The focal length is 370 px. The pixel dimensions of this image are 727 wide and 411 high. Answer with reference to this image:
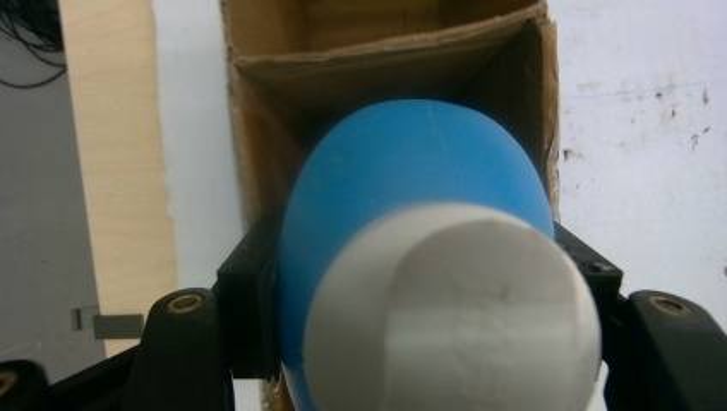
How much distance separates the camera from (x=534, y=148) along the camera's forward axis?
118 millimetres

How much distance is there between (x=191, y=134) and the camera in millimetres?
296

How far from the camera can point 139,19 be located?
0.300 m

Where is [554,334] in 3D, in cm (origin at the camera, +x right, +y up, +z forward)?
(2.8, -1.9, 5.5)

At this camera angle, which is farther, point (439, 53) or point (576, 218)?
point (576, 218)

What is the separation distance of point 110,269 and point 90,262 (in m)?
0.897

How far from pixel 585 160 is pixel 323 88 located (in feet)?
0.718

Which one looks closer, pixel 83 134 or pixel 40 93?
pixel 83 134

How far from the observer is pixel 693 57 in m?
0.262

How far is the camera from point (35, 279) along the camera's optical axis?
104.0cm

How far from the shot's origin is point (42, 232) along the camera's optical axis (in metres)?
1.033

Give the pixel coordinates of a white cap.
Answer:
(420,213)

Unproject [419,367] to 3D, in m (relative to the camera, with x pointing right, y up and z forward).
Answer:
(0.008, -0.023, 0.053)

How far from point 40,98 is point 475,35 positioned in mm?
1322

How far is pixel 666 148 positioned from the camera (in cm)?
26.6

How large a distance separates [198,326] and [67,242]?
4.117 feet

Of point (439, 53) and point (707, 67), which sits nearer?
point (439, 53)

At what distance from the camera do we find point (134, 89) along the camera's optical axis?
0.999ft
